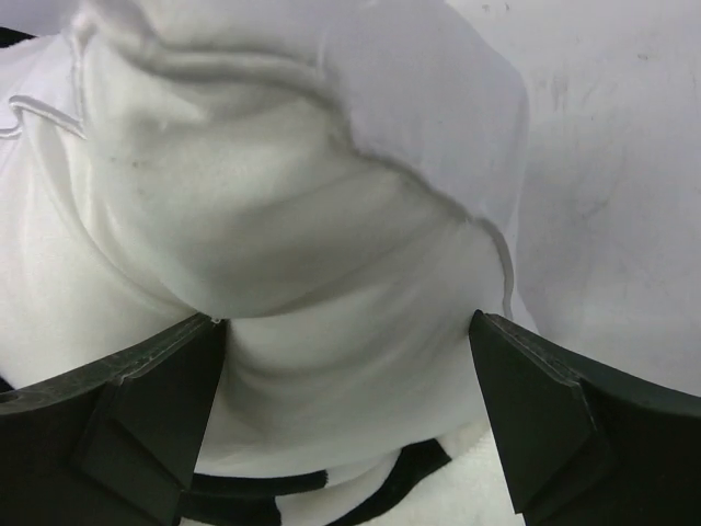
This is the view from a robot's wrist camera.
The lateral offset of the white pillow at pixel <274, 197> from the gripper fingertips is 1.5 cm to the left.
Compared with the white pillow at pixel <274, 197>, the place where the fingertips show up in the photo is lower.
